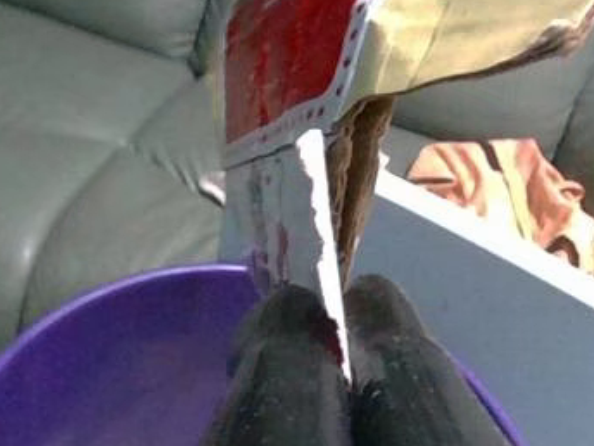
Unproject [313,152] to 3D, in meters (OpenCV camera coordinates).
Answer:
(0.002, -0.009, 0.092)

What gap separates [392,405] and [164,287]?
1.103 feet

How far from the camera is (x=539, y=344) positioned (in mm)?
410

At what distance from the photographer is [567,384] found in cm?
41.3

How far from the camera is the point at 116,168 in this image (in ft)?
2.43

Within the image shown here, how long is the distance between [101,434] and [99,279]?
0.22m

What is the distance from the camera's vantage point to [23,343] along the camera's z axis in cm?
33.2

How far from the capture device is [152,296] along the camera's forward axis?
390 mm

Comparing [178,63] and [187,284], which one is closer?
[187,284]

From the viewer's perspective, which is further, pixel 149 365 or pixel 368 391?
pixel 149 365

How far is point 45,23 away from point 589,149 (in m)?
0.74

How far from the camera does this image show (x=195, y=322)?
0.41 m

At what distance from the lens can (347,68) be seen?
99 millimetres

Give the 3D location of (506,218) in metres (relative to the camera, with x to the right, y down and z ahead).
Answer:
(0.238, -0.004, 0.807)

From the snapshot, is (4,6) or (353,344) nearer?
(353,344)

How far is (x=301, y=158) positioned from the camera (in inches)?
3.78

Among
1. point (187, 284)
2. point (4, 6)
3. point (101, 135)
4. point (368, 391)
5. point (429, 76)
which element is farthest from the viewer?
point (4, 6)

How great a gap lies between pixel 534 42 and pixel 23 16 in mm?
999

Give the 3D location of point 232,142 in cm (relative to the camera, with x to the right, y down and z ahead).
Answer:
(-1.4, -1.8, 15.6)

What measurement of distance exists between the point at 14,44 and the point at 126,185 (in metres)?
0.31

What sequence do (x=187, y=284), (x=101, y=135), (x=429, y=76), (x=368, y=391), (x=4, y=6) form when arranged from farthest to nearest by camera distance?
(x=4, y=6), (x=101, y=135), (x=187, y=284), (x=429, y=76), (x=368, y=391)

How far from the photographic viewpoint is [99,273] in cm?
61.9

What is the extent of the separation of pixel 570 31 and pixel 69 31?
97.8cm
